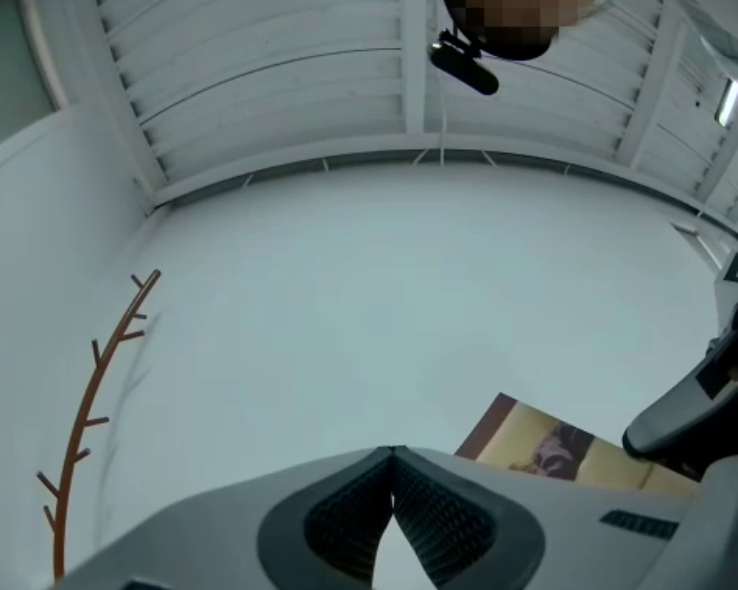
Assess if the spot at (478, 221) is at a larger distance from the camera than the spot at (232, 203). Return a boolean.
false

i need the depth for the spot at (304, 173)
Looking through the camera, the spot at (304, 173) is about 1.53 meters away.

camera to the spot at (413, 172) distance pls
In camera coordinates, the spot at (413, 172) has a depth of 1.39 meters.

